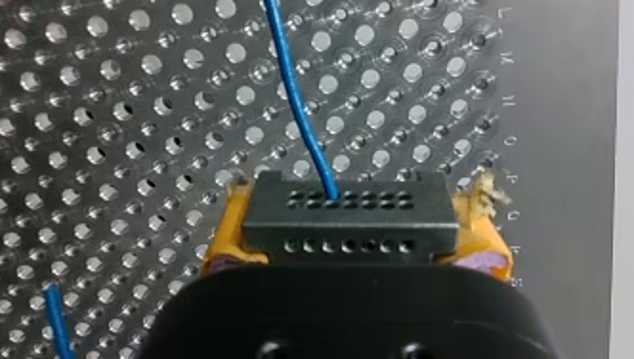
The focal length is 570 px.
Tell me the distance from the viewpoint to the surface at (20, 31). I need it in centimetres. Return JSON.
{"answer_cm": 27.3}
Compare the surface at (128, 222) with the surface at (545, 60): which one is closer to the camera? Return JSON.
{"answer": "surface at (545, 60)"}
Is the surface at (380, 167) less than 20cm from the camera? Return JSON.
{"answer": false}
